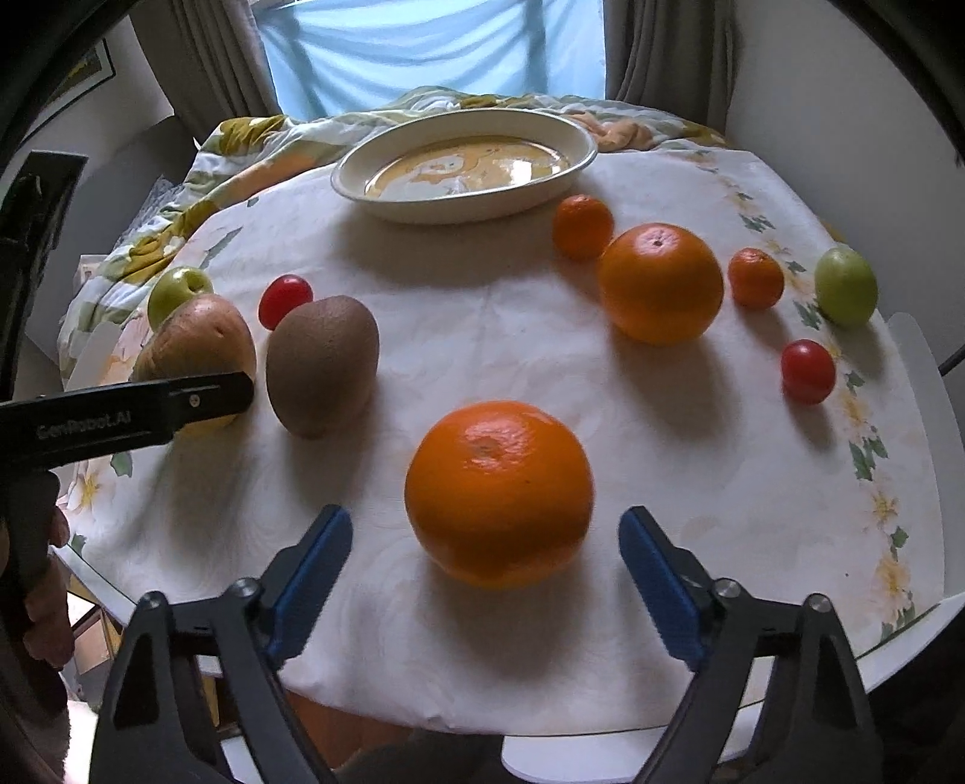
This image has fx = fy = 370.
**Question:** If you widened the canvas to add room next to the green apple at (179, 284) on the side away from the orange at (497, 480), which edge would you extend, left or right?
**Answer:** left

**Question:** When the green apple is pulled away from the orange at (497, 480), which side of the green apple goes last, right or left?
**Answer:** right

**Question:** Would a student be correct in claiming the camera is closer to the green apple than to the orange at (497, 480)?
**Answer:** no

